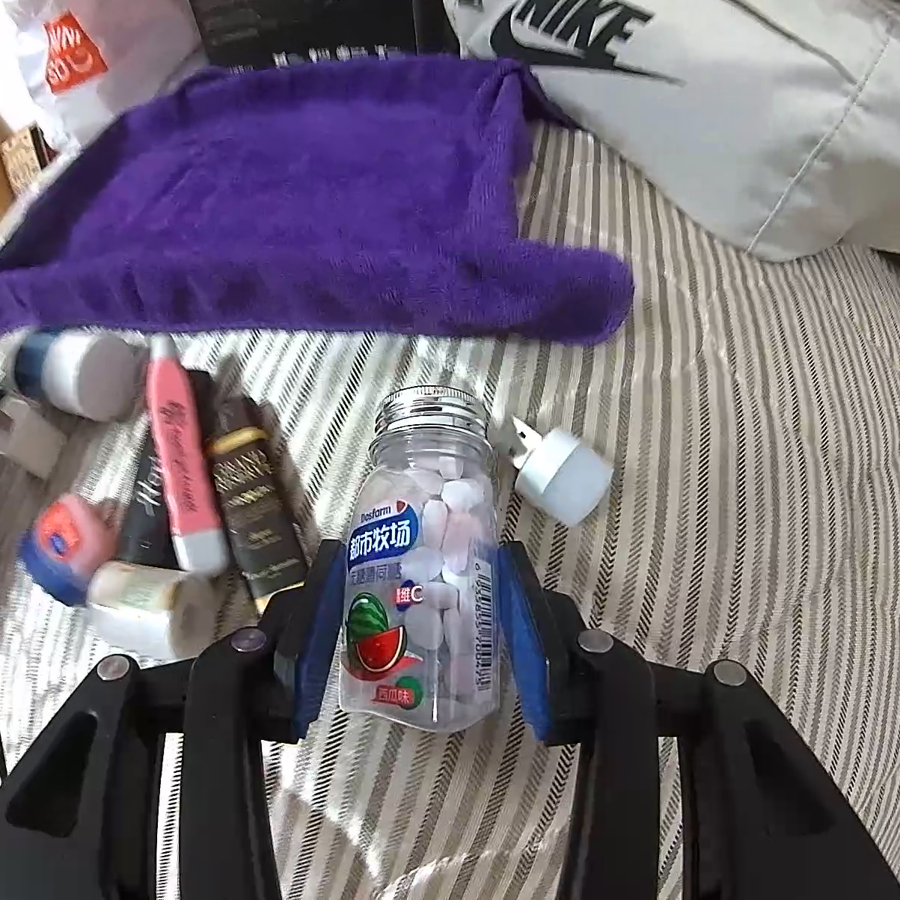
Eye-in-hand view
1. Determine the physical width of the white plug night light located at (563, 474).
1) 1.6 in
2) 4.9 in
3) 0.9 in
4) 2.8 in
3
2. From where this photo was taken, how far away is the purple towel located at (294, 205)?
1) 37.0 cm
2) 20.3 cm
2
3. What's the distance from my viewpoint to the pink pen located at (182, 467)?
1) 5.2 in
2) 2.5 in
1
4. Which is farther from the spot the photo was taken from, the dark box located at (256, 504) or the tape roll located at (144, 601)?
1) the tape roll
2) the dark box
2
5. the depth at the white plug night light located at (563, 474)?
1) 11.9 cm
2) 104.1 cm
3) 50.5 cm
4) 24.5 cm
1
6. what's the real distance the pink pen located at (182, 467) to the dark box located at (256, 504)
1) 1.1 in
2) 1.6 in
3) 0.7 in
1
